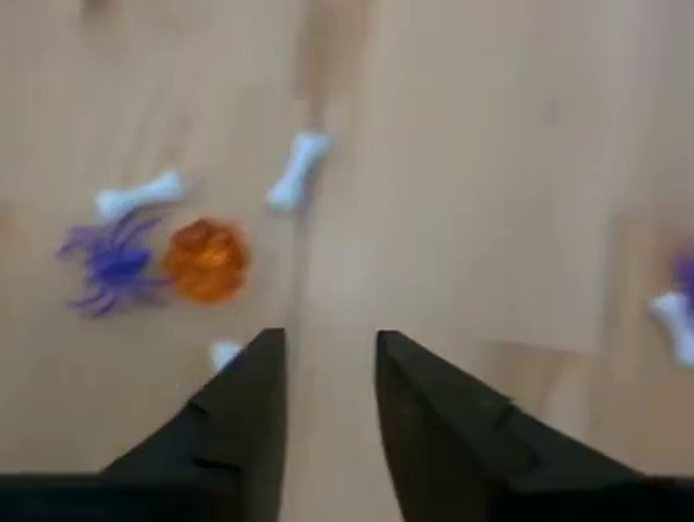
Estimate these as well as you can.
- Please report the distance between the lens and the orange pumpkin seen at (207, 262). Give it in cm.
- Approximately 16.4 cm.
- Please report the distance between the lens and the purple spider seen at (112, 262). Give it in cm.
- Approximately 16.2 cm.
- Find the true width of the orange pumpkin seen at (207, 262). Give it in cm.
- Somewhere near 2.4 cm.
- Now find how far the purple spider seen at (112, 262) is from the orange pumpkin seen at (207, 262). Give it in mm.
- The distance is about 26 mm.
